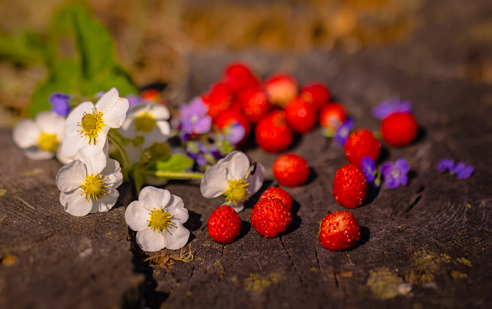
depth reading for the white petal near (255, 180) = 15.4 centimeters
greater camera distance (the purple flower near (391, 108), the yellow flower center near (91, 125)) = The purple flower
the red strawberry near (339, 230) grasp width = 1.2 centimeters
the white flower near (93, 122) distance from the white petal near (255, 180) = 5.3 centimeters
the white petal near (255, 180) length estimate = 1.2 centimeters
